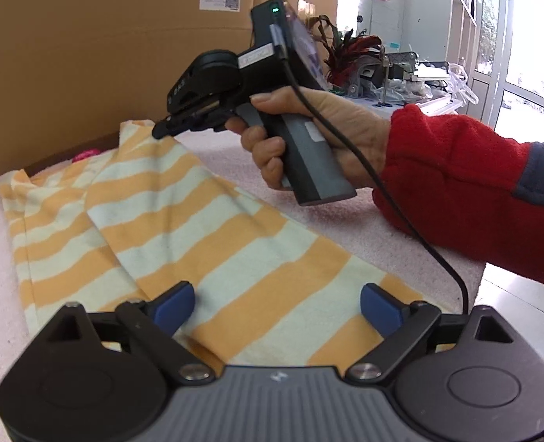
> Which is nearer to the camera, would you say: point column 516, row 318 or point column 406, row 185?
Point column 406, row 185
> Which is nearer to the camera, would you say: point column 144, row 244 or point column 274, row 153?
Point column 144, row 244
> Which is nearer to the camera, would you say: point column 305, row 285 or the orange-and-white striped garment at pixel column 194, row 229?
Point column 305, row 285
